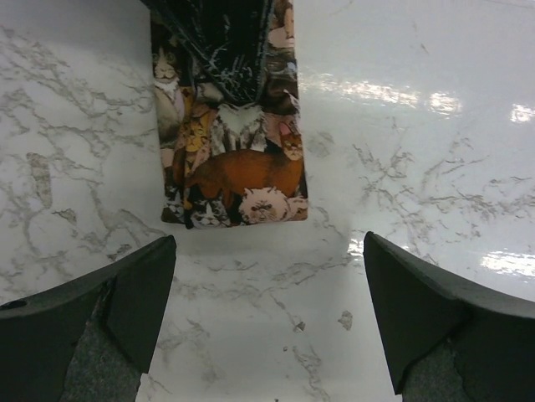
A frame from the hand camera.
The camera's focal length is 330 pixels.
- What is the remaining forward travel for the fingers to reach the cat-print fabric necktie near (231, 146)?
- 0.013m from the fingertips.
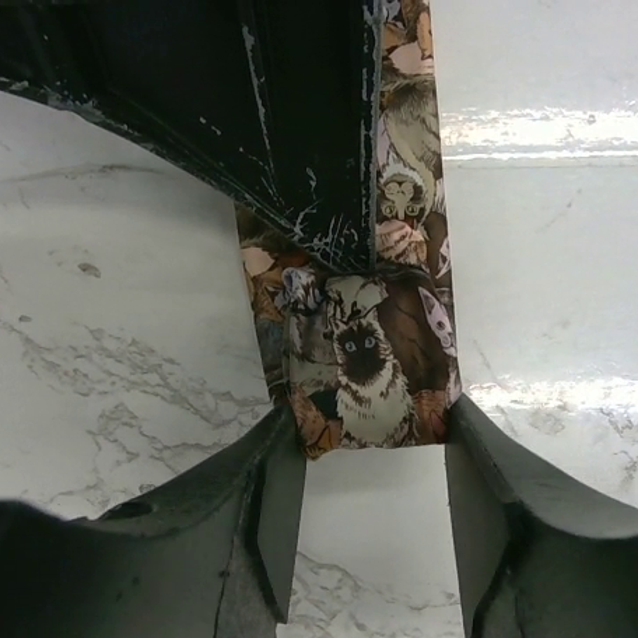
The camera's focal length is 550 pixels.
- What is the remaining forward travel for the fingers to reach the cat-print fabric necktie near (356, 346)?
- 0.007m from the fingertips.
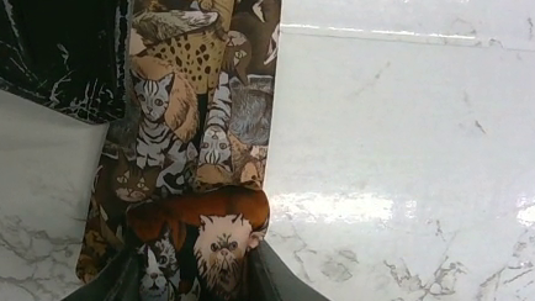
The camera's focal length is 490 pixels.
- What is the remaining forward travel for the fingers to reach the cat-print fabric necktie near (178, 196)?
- 0.005m from the fingertips.
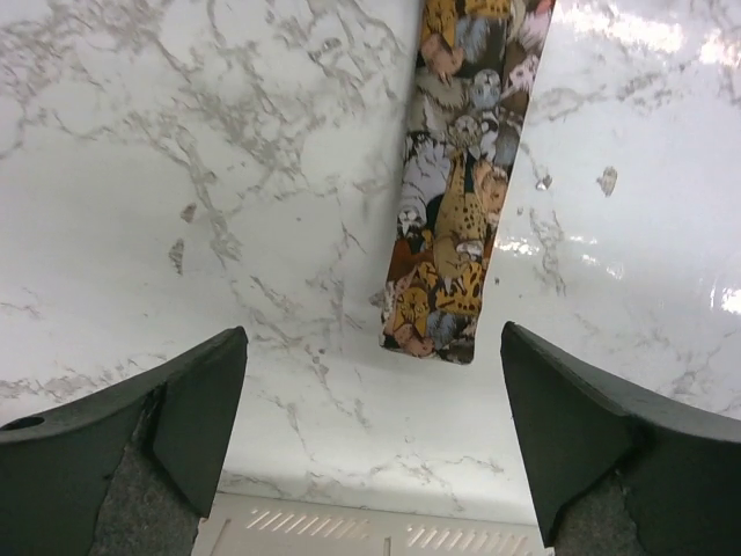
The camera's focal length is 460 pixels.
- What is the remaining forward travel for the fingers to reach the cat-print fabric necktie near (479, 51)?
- 0.081m from the fingertips.
